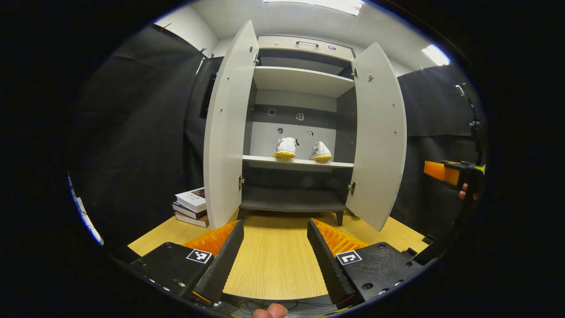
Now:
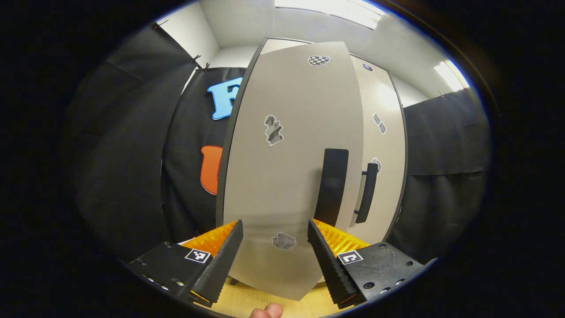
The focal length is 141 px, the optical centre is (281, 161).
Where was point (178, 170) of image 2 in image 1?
[197, 135]
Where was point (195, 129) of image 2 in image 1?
hidden
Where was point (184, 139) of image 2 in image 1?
[201, 111]
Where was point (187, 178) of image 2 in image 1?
hidden
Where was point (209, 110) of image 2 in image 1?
hidden
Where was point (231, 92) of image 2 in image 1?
hidden
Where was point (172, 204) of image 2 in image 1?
[191, 165]
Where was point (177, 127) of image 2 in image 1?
[194, 103]
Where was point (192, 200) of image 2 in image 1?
hidden
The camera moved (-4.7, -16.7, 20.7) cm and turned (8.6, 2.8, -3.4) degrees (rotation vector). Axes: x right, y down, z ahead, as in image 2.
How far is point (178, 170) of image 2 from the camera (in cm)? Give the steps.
Same point in image 1: (197, 135)
Lens distortion: too large to triangulate
Depth: about 61.0 cm
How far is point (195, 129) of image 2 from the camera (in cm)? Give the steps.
Same point in image 1: hidden, so can't triangulate
Depth: about 67.0 cm
